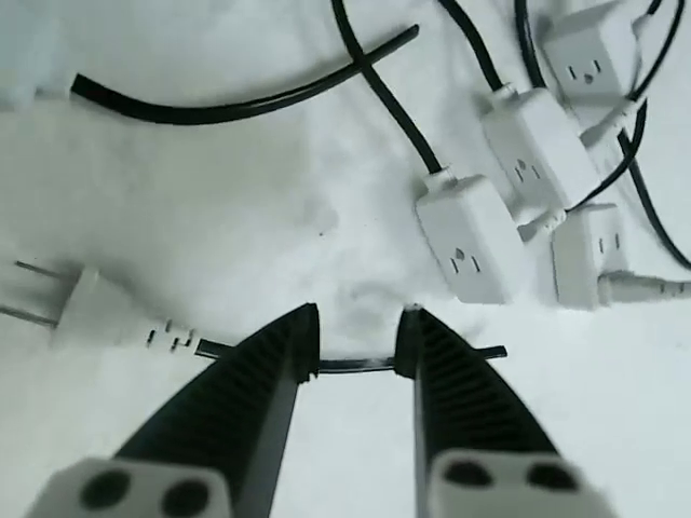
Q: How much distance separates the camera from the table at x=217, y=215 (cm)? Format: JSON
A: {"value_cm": 15.8}
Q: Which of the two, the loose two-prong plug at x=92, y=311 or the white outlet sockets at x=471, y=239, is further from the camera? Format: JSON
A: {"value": "white outlet sockets"}
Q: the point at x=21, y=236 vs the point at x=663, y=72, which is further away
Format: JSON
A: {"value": "point at x=663, y=72"}
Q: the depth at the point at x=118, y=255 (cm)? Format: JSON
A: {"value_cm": 14.5}
